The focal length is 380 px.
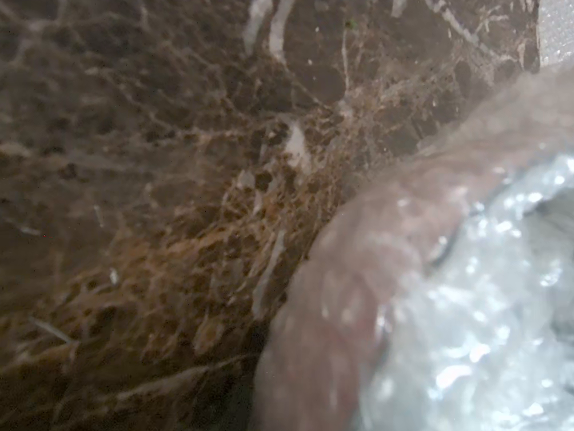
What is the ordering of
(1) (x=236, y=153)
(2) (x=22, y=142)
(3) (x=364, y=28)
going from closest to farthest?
1. (2) (x=22, y=142)
2. (1) (x=236, y=153)
3. (3) (x=364, y=28)

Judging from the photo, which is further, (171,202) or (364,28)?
(364,28)

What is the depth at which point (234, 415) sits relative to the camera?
8.4 centimetres

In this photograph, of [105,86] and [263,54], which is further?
[263,54]

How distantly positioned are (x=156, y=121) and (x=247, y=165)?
26mm

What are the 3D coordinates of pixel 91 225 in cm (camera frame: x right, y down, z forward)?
(-3.9, 0.1, 8.1)

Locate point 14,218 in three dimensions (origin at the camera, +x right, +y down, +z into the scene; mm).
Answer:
(-49, 0, 73)

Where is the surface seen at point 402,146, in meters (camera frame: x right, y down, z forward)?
(0.046, -0.026, 0.149)

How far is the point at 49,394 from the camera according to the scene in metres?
0.08

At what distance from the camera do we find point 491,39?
19.6cm

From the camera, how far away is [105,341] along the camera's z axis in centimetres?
8.6

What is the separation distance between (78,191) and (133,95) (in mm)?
22

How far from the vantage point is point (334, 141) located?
124 millimetres

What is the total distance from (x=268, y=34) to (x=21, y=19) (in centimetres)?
5.6

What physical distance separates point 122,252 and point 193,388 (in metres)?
0.04

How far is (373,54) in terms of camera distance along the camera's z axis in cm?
13.3

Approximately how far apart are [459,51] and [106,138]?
162mm

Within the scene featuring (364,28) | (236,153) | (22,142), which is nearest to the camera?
(22,142)

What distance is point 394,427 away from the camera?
0.06 metres

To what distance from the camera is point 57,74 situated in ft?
0.24

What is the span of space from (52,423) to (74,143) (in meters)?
0.05

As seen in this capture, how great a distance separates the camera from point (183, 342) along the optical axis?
0.10m
